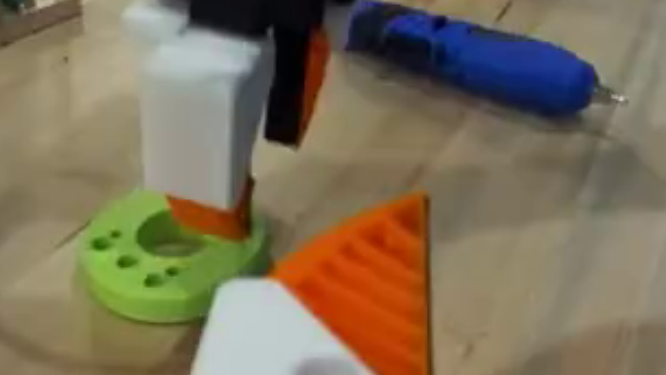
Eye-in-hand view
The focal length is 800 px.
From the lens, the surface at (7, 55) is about 58.0 centimeters away.
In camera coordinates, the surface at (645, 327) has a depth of 38.2 centimeters.
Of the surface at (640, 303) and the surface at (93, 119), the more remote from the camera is the surface at (93, 119).
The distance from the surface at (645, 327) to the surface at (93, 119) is 35.1 centimeters.
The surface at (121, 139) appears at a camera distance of 50.2 centimeters.
